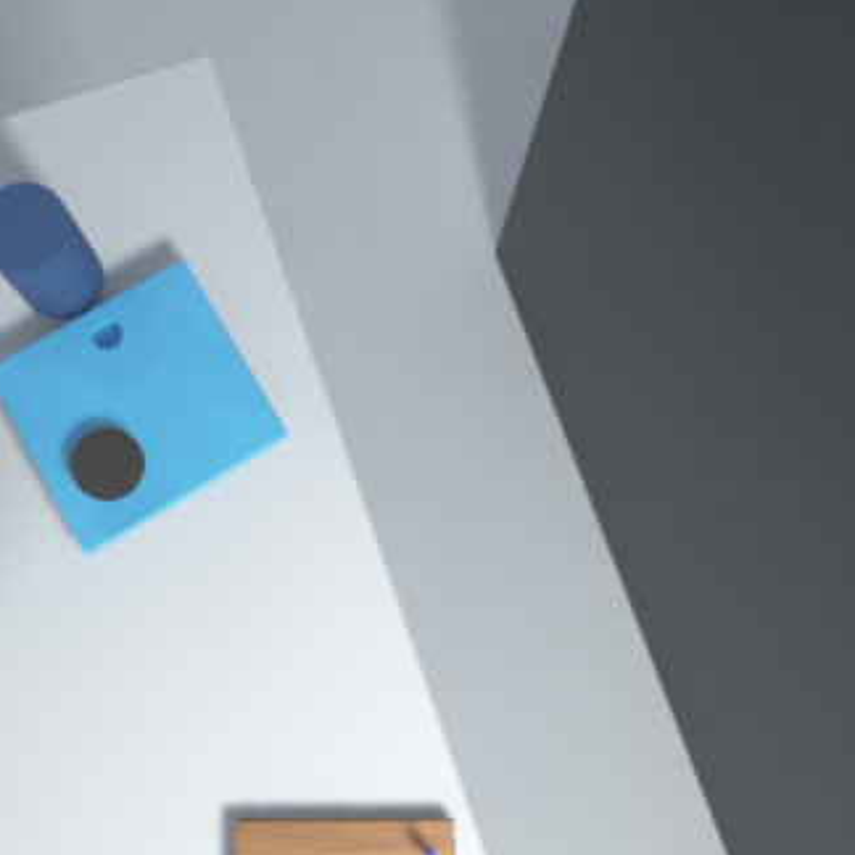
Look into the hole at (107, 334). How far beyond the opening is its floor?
0.9 cm

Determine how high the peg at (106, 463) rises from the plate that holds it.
0.6 cm

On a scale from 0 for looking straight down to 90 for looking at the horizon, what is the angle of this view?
11 deg

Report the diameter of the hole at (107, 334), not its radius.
1.7 cm

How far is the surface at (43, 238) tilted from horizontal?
0 deg

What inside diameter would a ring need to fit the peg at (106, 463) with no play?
3.8 cm

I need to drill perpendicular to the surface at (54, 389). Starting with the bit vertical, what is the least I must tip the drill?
0 deg

